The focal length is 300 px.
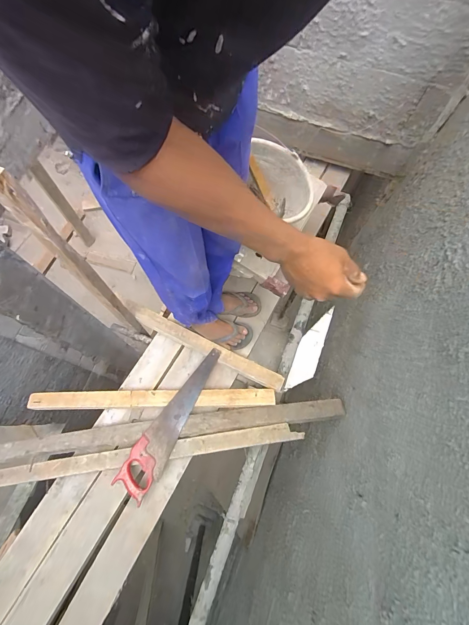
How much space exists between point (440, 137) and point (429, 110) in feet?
0.332

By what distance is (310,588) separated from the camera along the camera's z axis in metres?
0.791

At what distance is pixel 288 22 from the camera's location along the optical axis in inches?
11.24

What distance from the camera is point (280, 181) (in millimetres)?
946

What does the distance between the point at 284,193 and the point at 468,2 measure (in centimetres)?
64.8

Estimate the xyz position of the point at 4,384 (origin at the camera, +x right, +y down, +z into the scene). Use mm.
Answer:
(-954, 301, 1266)

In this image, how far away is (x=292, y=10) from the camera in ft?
0.899

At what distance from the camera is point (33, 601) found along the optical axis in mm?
851

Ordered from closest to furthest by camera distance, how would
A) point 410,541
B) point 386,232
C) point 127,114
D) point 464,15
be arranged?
point 127,114, point 410,541, point 464,15, point 386,232

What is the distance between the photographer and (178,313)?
0.861 m

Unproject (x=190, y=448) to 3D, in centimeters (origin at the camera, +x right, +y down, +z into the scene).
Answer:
(-13.9, 43.1, 97.0)

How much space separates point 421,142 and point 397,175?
156 millimetres

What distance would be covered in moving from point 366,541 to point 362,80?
132.8 centimetres

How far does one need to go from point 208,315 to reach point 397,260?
0.681 m

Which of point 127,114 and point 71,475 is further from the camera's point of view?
point 71,475

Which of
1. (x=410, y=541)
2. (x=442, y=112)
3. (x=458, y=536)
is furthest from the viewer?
(x=442, y=112)

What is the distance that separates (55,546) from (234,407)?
664 mm

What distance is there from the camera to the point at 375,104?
1090 millimetres

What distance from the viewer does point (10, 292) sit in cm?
114.5

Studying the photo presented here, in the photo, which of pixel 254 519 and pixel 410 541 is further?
pixel 254 519

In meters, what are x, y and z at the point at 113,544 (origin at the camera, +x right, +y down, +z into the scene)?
(-0.359, 0.689, 0.906)

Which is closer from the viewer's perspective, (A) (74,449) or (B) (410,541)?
(B) (410,541)

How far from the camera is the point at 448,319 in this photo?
0.653 metres
